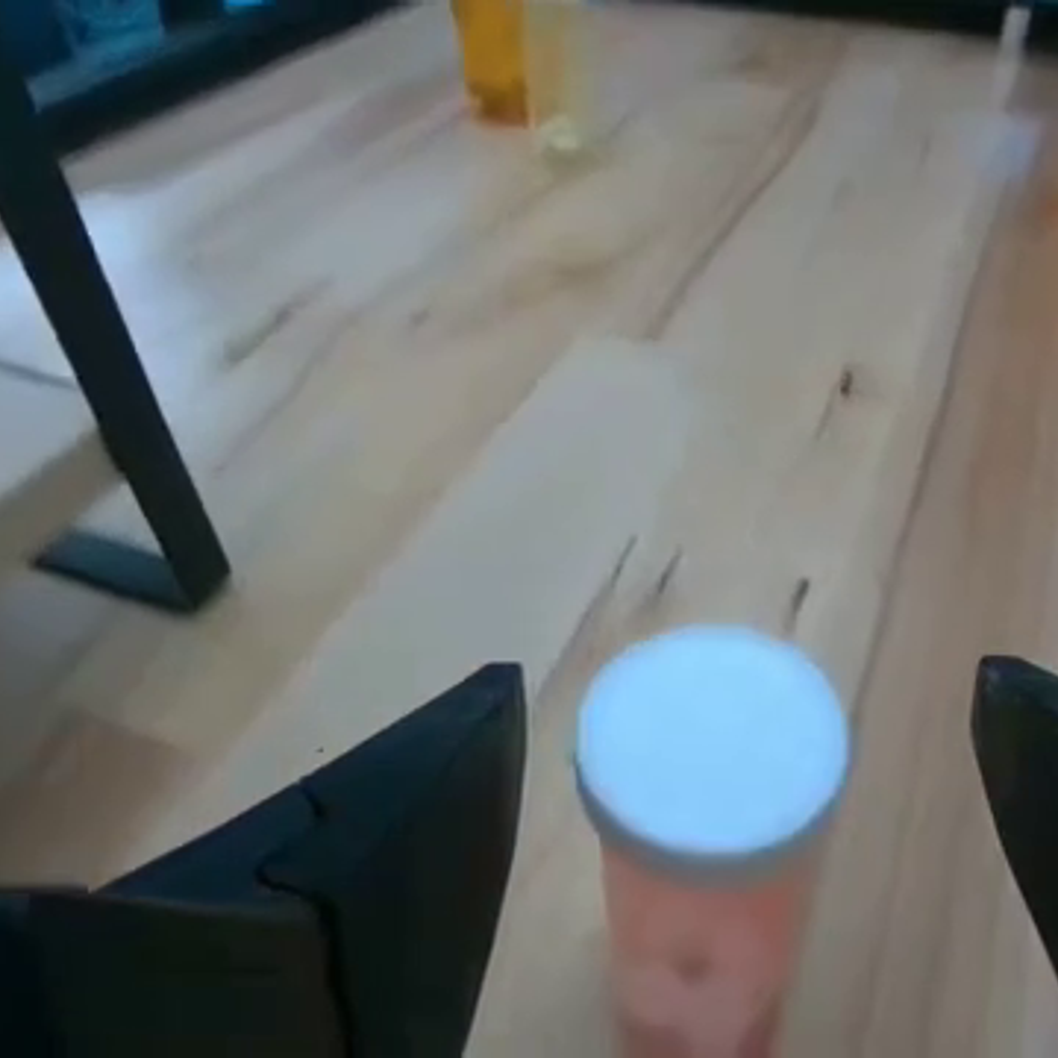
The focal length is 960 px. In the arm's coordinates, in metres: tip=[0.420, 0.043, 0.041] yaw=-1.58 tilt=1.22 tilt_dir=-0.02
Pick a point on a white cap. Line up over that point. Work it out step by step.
White cap: at (715, 721)
Spot straight below the gripper: (750, 704)
Error right in the image: about -0.006 m
Error up in the image: about -0.013 m
Image right, in the arm's axes = (cos(yaw), sin(yaw)) = (cos(-1.58), sin(-1.58)) = (-0.009, -1.000)
Image up, in the arm's axes = (-sin(yaw), cos(yaw)) = (1.000, -0.009)
Move = error right * image right + error up * image up = -0.006 * (-0.009, -1.000) + (-0.013) * (1.000, -0.009) = (-0.013, 0.006) m
New position = tip + move = (0.420, 0.043) + (-0.013, 0.006) = (0.407, 0.049) m
Length of the move = sqrt((-0.013)^2 + 0.006^2) = 0.014 m
Lined up already (within 0.02 m)? 0.014 < 0.02, so yes
